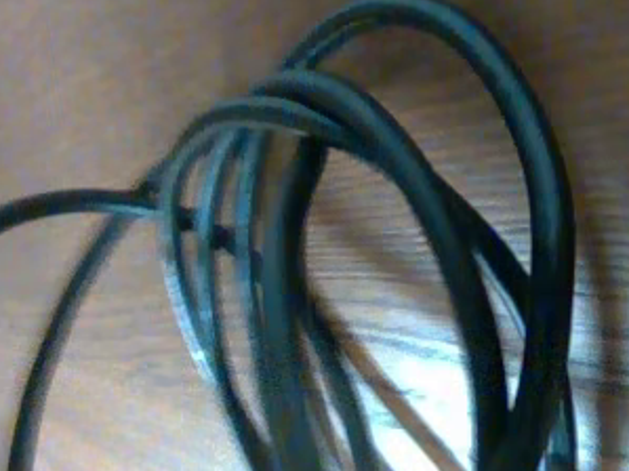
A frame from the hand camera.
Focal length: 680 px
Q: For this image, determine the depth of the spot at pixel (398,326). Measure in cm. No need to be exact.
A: The spot at pixel (398,326) sits about 15 cm away.
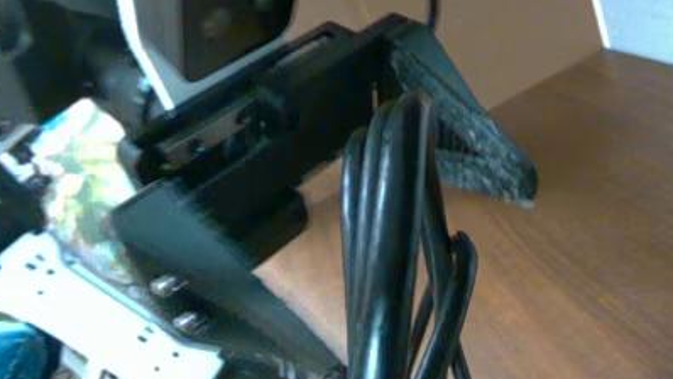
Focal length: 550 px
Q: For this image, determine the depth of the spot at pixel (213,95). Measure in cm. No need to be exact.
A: The spot at pixel (213,95) sits about 20 cm away.
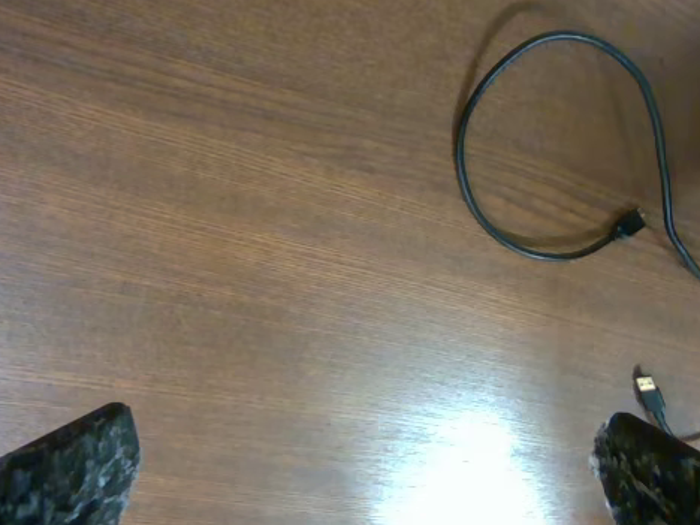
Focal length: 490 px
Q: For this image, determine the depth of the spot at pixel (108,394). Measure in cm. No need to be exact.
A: The spot at pixel (108,394) sits about 31 cm away.
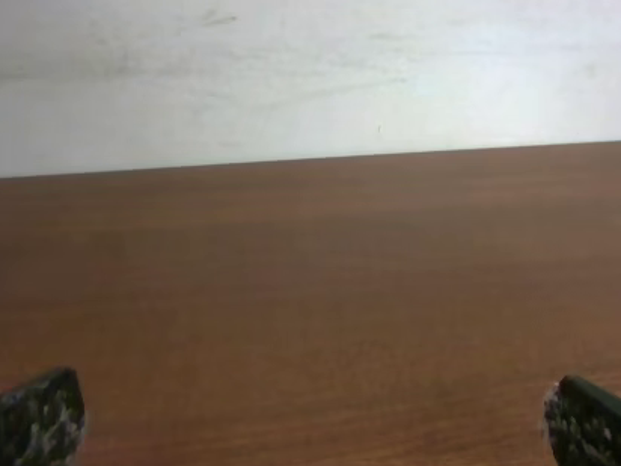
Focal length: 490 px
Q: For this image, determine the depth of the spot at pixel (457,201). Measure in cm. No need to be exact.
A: The spot at pixel (457,201) sits about 52 cm away.
